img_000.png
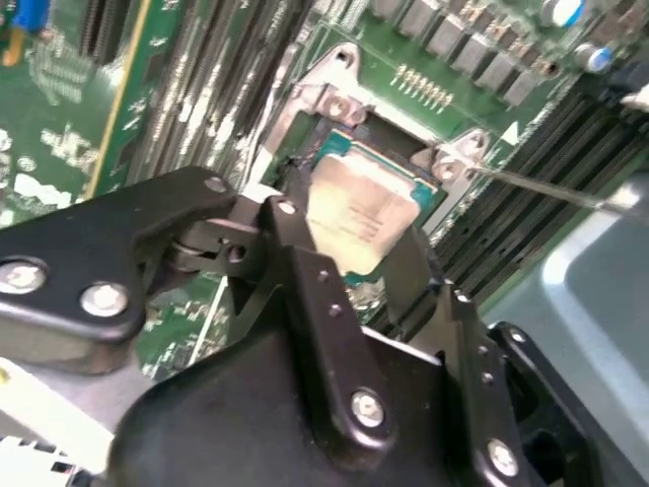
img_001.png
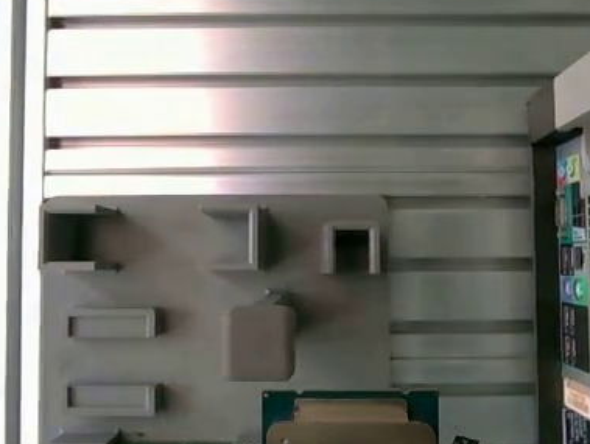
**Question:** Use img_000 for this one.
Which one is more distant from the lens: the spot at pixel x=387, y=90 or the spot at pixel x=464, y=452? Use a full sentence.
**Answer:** Measured from the camera, the farther of the spot at pixel x=387, y=90 and the spot at pixel x=464, y=452 is the spot at pixel x=387, y=90.

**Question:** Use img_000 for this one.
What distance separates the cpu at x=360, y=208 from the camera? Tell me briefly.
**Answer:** The cpu at x=360, y=208 is at a depth of 150 mm.

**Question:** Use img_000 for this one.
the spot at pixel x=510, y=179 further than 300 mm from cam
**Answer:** no

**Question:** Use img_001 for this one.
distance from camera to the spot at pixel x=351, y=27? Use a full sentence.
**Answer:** The spot at pixel x=351, y=27 appears at a camera distance of 402 mm.

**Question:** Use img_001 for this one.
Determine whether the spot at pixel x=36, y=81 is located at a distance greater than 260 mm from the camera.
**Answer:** yes

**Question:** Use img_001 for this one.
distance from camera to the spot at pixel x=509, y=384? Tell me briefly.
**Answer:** The depth of the spot at pixel x=509, y=384 is 385 mm.

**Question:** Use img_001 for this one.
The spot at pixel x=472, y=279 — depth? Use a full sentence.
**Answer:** The spot at pixel x=472, y=279 lies at roughly 390 mm from the camera.

